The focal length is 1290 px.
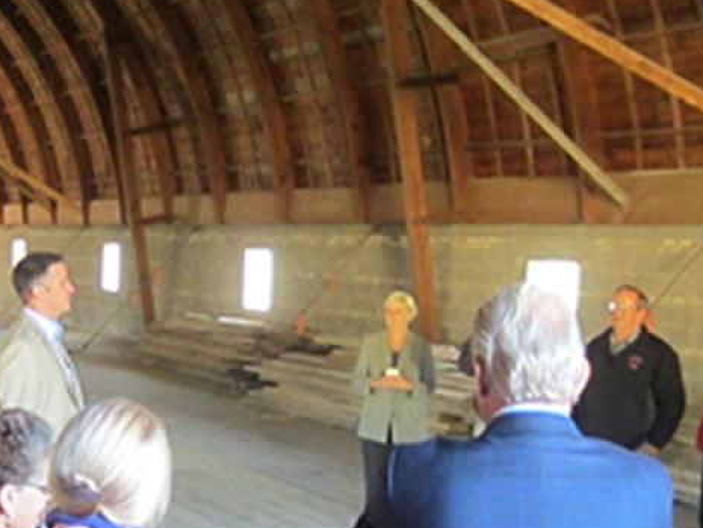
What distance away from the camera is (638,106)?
12.7 m

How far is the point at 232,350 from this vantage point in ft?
56.1

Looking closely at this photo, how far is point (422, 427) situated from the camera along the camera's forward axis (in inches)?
276

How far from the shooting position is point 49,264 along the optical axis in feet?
15.9

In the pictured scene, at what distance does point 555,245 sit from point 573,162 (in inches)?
35.8

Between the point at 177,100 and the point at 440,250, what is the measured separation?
646 cm

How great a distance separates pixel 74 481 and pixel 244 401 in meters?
12.7

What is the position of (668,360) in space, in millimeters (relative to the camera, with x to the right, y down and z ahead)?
(1618, 493, 6587)

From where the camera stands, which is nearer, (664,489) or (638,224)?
(664,489)

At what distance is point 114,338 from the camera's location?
23.5 m

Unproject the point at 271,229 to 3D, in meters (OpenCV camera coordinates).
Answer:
(-1.21, -0.52, 19.34)

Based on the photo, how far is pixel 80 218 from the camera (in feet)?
84.5

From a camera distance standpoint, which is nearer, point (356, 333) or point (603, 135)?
point (603, 135)

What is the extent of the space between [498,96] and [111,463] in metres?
12.2

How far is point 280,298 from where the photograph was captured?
63.4 feet

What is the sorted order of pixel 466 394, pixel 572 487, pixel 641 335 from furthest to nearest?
pixel 466 394 > pixel 641 335 > pixel 572 487

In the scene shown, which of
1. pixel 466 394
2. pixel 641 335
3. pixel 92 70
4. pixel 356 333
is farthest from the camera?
pixel 92 70

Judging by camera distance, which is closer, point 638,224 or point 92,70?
point 638,224

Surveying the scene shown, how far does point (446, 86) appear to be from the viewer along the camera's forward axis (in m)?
14.5

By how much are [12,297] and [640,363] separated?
2423cm

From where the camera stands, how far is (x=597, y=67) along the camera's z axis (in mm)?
12857

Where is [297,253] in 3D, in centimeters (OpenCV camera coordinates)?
(-79, -15, 1871)

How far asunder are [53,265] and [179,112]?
52.2 feet
